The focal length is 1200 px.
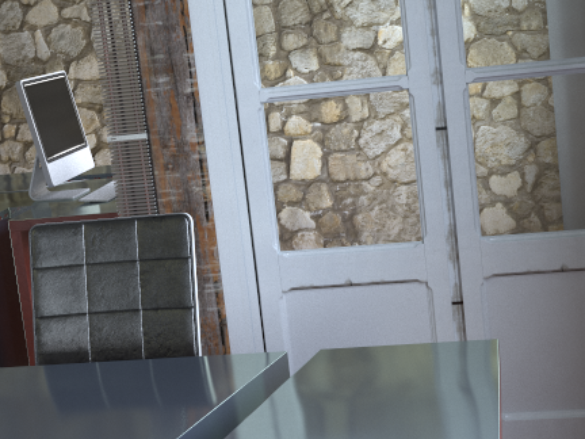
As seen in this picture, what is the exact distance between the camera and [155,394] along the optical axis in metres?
2.44

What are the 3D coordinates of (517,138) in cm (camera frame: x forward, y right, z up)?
(313, 59, 21)

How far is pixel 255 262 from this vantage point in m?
3.31

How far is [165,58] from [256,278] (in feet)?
2.13

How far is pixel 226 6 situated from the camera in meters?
3.17

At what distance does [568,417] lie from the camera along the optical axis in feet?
10.7

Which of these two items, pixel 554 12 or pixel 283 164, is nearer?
pixel 554 12

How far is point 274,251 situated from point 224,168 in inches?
10.4

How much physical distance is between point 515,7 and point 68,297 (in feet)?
4.46

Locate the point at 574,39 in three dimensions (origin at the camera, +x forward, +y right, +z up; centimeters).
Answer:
(306, 72, 46)

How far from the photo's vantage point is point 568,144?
3.12 m

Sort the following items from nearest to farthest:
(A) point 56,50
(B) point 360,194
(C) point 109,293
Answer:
(C) point 109,293, (B) point 360,194, (A) point 56,50

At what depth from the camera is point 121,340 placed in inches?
118

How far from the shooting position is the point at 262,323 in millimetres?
3339

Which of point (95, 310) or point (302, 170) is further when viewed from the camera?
point (302, 170)

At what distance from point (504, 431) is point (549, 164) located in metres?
0.74

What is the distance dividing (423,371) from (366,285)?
90 centimetres

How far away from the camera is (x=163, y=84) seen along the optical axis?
10.6 ft

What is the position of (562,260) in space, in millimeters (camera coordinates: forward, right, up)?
(3165, 713, -108)

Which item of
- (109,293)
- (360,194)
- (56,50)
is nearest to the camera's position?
(109,293)

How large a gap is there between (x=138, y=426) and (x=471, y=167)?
1.29 metres

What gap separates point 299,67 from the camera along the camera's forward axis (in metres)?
3.19
